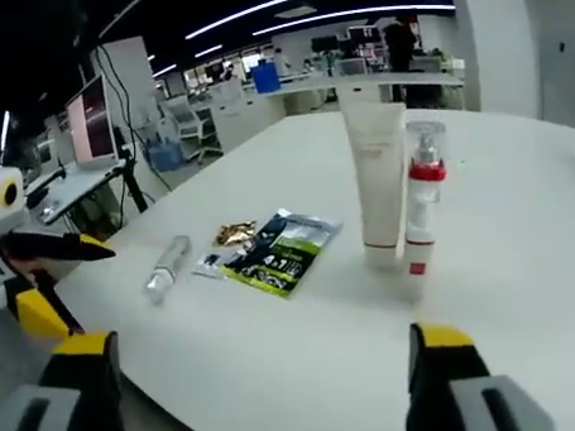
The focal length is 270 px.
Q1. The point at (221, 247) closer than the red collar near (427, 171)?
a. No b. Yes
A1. a. No

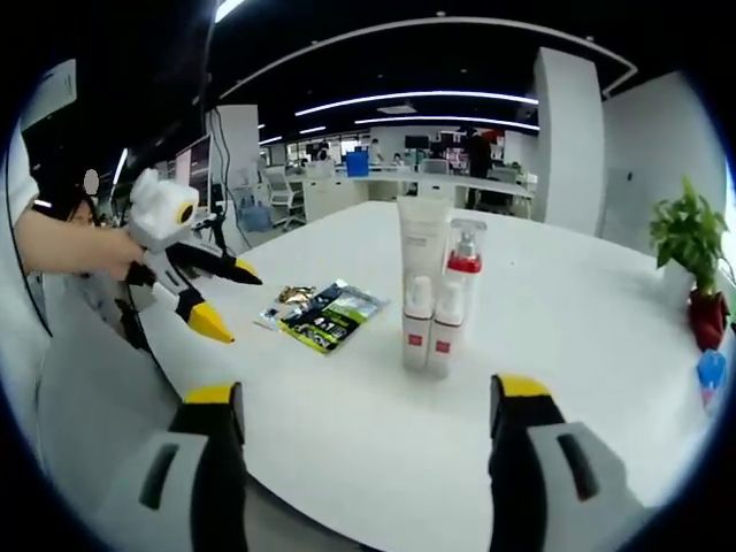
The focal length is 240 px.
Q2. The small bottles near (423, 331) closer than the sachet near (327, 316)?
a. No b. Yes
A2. b. Yes

